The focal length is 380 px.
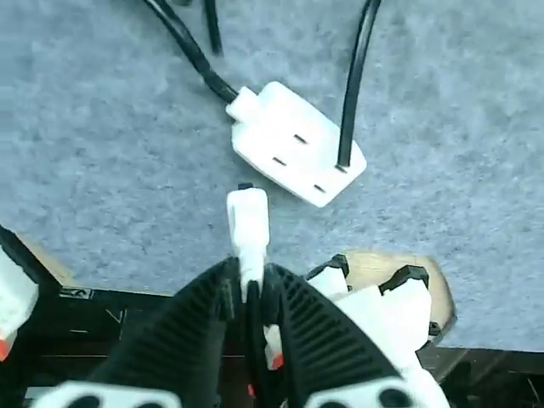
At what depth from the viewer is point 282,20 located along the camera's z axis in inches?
5.26

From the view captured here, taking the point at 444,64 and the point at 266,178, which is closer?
the point at 444,64

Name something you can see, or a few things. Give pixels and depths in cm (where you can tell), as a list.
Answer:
- black cord (355, 76)
- outlet socket (292, 154): 14.6 cm
- white two-prong plug (247, 217): 13.8 cm

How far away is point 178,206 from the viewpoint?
6.88 inches

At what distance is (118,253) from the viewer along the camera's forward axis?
0.19 metres

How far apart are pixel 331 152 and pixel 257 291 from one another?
60 mm

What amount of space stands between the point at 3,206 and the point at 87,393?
0.12m

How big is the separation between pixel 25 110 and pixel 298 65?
0.10 m

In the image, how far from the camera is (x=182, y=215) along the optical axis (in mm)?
178

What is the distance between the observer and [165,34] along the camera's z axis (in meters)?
0.13

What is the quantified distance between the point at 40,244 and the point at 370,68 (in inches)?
6.42

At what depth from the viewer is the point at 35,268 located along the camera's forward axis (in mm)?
185

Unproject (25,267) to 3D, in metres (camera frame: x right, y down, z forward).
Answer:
(-0.122, 0.030, 0.183)

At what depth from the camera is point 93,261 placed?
187 mm

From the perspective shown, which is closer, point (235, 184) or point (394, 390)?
point (394, 390)

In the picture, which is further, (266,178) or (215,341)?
(266,178)

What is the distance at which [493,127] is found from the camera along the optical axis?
170 mm

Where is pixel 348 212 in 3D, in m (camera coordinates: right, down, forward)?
(0.033, 0.004, 0.189)
